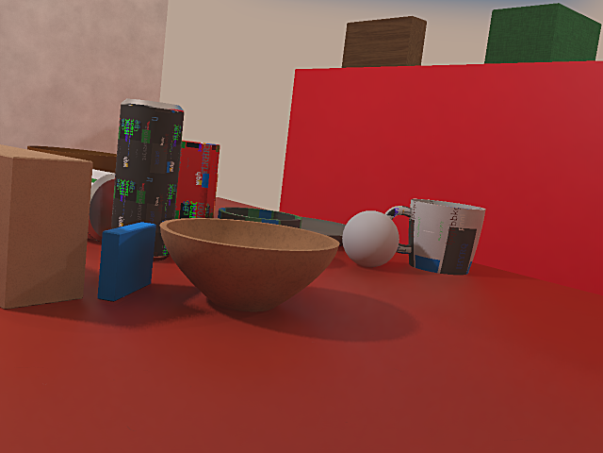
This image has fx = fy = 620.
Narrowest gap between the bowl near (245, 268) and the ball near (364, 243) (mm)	133
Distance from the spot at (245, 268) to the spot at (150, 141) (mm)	190
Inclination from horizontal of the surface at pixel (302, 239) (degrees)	72
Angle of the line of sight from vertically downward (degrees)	83
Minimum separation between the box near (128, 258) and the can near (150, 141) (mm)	71
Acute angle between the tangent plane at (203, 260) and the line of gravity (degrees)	29
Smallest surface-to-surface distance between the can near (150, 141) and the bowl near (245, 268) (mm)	69
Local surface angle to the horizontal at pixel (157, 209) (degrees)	90
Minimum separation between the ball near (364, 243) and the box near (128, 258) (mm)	219
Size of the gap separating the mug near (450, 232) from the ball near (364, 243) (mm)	5
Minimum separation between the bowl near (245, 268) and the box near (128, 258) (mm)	12
